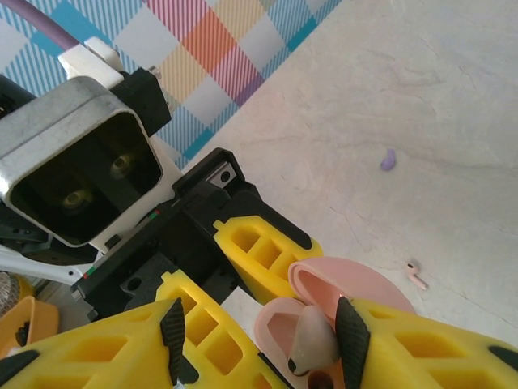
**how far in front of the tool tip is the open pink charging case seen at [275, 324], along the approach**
approximately 0.6 cm

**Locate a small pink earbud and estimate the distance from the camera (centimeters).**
[414, 277], 35.0 cm

